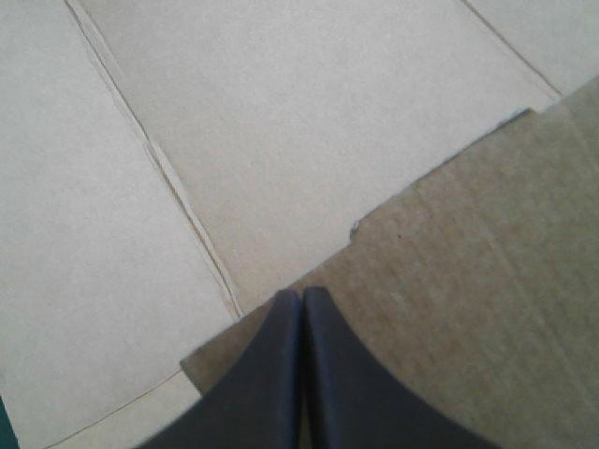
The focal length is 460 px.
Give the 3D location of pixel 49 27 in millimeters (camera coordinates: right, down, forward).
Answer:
(-137, -97, 260)

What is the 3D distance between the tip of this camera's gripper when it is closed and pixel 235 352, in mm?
20

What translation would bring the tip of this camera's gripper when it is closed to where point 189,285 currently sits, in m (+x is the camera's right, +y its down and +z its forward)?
(-0.051, 0.008, 0.097)

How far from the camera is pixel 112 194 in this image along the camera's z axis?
23.3 cm

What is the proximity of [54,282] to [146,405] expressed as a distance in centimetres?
7.4

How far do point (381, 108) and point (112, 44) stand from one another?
0.488 feet

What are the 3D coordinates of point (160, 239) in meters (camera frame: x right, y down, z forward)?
(-0.066, 0.019, 0.224)

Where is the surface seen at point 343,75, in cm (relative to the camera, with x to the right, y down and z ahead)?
(2.3, -6.3, 23.2)

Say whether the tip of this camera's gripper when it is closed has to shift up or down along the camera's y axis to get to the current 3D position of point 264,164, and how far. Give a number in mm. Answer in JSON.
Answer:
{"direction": "up", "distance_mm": 50}

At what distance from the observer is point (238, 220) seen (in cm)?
22.2

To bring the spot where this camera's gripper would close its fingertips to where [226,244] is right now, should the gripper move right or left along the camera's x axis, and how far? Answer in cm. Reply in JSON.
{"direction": "left", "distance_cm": 3.4}

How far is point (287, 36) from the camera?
24.1cm

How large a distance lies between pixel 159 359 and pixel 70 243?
2.88 inches

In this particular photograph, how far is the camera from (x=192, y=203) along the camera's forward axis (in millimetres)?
226

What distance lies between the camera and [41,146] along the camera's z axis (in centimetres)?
24.4

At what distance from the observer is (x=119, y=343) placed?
0.21 metres

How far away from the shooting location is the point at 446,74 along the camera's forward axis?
0.739ft

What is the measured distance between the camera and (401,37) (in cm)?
23.3

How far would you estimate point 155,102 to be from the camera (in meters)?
0.24

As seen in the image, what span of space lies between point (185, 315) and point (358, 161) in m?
0.11

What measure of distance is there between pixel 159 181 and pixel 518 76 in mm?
180

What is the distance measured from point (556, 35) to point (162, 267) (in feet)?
0.71
